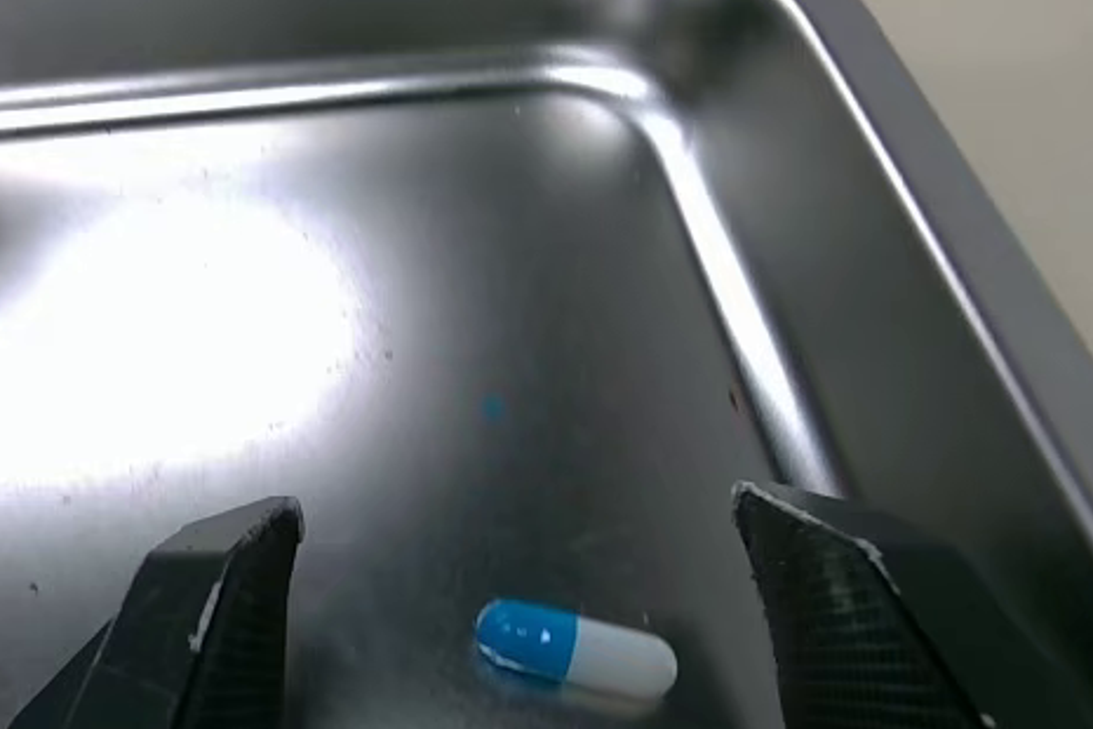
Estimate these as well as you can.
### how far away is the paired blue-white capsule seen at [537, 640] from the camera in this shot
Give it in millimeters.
105

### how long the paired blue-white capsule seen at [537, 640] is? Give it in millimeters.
24

